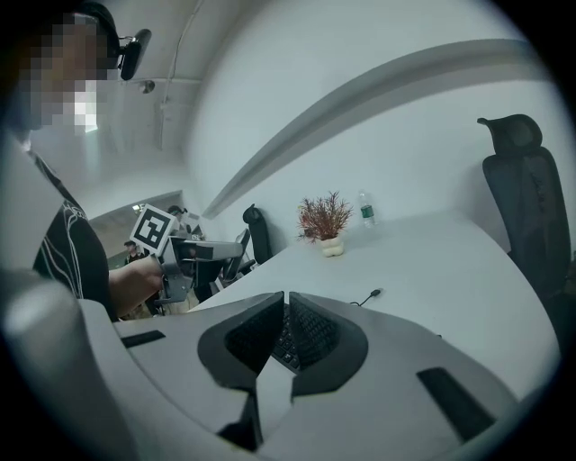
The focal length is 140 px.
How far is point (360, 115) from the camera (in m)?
0.557
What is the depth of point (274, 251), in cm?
145.2
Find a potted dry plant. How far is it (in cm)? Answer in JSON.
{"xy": [325, 221], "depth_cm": 52.7}
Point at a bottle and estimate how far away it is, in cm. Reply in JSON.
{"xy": [365, 212], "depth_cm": 68.7}
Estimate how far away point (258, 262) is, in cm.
141.2
